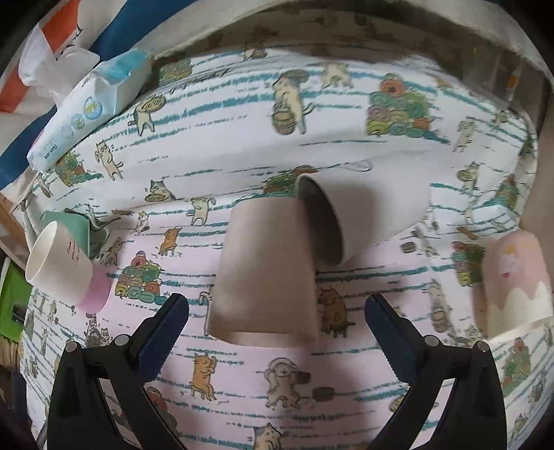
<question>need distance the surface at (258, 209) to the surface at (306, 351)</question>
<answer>roughly 0.118 metres</answer>
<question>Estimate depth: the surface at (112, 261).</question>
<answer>roughly 0.225 metres</answer>
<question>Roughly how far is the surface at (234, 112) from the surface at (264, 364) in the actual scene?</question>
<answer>roughly 0.203 metres</answer>
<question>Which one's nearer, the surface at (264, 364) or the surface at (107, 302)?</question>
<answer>the surface at (264, 364)</answer>
